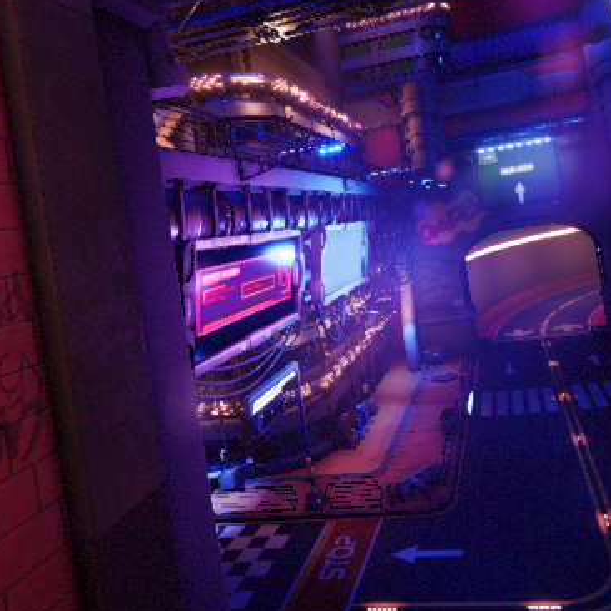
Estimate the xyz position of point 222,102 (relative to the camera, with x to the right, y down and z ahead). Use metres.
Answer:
(-4.74, -11.87, 30.49)

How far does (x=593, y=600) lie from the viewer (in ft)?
60.0

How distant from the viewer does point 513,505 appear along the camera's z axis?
81.0 feet

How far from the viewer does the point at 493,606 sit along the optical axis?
63.3 feet

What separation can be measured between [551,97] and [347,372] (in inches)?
1218

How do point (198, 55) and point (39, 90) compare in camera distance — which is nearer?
point (39, 90)

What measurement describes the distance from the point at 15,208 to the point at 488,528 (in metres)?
22.9

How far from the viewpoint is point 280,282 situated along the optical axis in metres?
17.4

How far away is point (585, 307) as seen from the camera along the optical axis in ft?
196

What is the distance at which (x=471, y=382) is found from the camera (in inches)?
1663

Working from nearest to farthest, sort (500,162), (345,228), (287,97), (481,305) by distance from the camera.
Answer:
(345,228) → (287,97) → (500,162) → (481,305)

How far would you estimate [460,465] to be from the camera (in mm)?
29504

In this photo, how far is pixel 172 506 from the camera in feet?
32.8

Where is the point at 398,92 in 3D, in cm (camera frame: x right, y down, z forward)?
(905, -2089, 4881)

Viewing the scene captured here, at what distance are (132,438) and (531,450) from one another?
26946 millimetres

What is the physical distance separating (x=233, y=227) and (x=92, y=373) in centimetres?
931

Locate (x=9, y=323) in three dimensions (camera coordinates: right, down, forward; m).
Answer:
(-3.03, 0.11, 6.27)

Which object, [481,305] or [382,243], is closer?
[382,243]

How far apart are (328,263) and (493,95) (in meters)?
33.6

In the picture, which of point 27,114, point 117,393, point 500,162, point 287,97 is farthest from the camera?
point 500,162

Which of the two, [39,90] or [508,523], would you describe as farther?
[508,523]

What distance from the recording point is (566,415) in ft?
106

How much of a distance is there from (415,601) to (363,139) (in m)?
40.7
